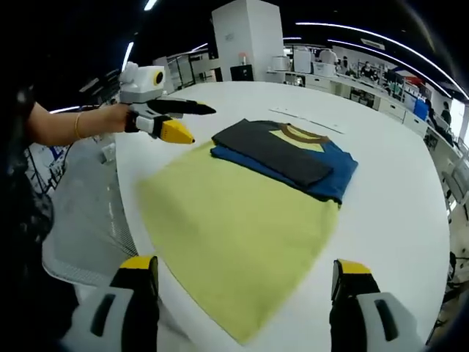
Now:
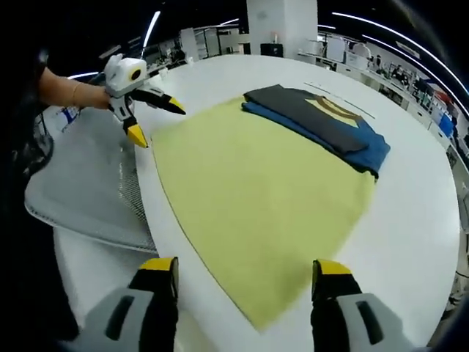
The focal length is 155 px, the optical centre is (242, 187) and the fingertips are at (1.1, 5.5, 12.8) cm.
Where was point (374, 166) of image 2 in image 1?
[338, 193]
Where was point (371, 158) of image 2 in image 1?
[335, 183]
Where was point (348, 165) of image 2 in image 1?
[311, 197]
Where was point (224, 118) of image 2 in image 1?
[195, 167]
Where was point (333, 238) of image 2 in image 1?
[297, 269]
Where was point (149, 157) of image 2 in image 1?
[135, 210]
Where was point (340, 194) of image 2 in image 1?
[302, 229]
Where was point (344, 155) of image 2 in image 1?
[307, 188]
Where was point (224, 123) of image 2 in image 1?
[196, 173]
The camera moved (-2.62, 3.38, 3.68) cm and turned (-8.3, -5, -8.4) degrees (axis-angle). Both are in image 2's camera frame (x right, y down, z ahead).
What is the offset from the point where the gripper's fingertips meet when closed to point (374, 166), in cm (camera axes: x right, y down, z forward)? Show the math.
Same point in image 1: (338, 193)
Lens distortion: too large to triangulate
Depth by eye ≈ 17.4 cm
Right of the camera ≈ 20.5 cm
Down from the camera ≈ -3.2 cm
Offset = (right, down, depth) − fingertips = (20.5, -3.2, 17.4) − (1.1, 5.5, 12.8) = (19.4, -8.7, 4.6) cm
Would closing now pinch that exact spot? no
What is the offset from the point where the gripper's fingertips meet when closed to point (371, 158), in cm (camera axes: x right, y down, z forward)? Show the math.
Same point in image 1: (335, 183)
Lens distortion: too large to triangulate
Depth by eye ≈ 18.8 cm
Right of the camera ≈ 21.3 cm
Down from the camera ≈ -4.9 cm
Offset = (right, down, depth) − fingertips = (21.3, -4.9, 18.8) − (1.1, 5.5, 12.8) = (20.2, -10.4, 6.0) cm
Would closing now pinch that exact spot? no
